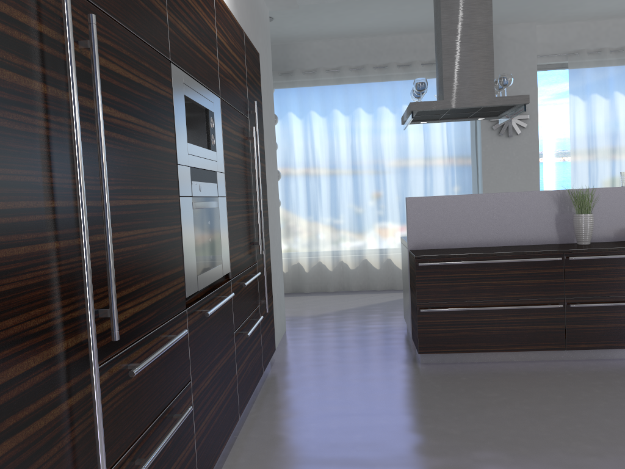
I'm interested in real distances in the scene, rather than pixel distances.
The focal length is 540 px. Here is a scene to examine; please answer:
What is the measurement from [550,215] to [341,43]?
13.8ft

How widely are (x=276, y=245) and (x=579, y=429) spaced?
118 inches

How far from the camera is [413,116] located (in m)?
4.63

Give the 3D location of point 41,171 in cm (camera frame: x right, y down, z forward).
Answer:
(-62, -14, 124)

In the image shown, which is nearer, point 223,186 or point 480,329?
point 223,186

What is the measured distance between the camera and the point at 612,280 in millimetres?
4024

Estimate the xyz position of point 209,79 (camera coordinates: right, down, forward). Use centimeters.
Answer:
(-52, -79, 275)

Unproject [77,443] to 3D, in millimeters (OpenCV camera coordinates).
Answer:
(-581, 515, 1337)

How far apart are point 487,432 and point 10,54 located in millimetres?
2835

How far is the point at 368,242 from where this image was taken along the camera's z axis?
24.9 ft

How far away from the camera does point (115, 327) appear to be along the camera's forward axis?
147cm

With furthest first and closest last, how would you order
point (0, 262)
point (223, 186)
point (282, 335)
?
point (282, 335) > point (223, 186) > point (0, 262)

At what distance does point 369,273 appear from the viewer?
25.0 feet

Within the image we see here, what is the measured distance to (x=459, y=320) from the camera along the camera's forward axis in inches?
163

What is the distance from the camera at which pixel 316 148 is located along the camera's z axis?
756 centimetres

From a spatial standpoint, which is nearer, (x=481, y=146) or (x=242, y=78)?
(x=242, y=78)

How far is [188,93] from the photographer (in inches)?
93.9

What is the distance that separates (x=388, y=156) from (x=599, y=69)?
2.97 m

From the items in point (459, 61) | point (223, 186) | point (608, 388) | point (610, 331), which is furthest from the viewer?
point (459, 61)

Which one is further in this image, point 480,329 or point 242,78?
point 480,329

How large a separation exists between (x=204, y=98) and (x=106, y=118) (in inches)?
43.6

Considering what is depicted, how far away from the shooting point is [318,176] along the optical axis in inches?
298

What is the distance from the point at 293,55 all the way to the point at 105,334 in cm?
665
